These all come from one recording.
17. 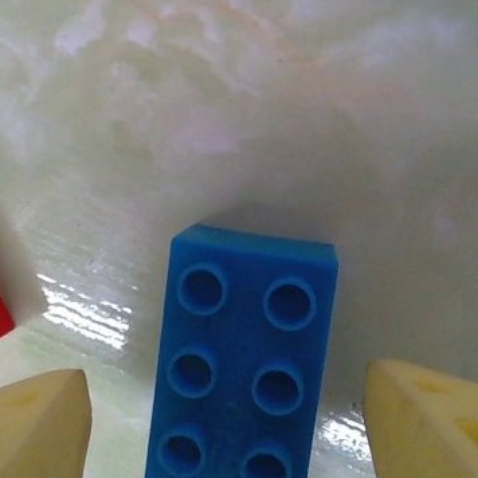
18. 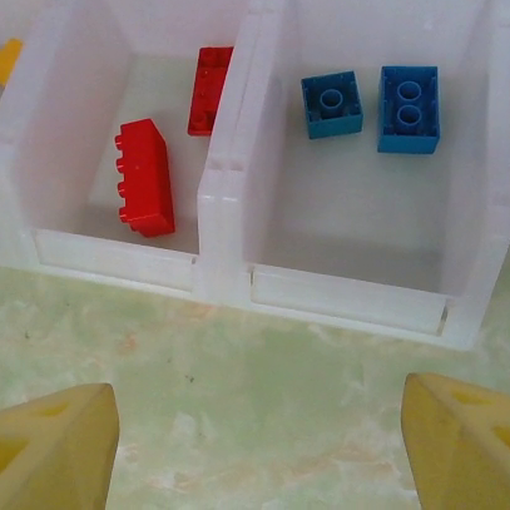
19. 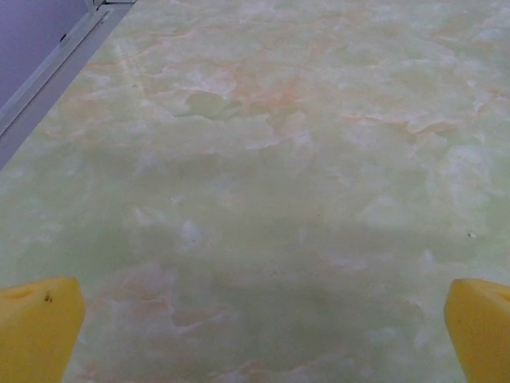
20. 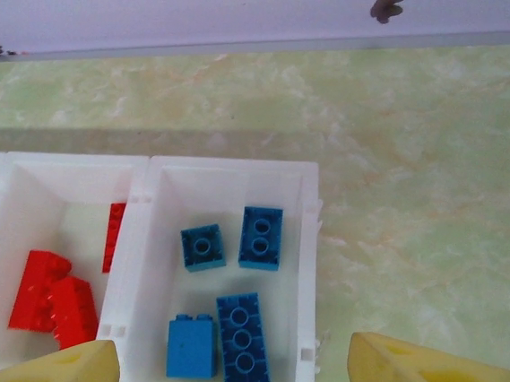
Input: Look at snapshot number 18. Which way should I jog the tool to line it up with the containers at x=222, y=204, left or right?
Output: Left
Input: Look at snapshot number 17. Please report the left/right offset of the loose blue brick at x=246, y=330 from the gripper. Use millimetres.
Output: Right 4 mm
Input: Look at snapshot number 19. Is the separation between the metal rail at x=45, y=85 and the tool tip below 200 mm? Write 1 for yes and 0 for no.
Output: 0
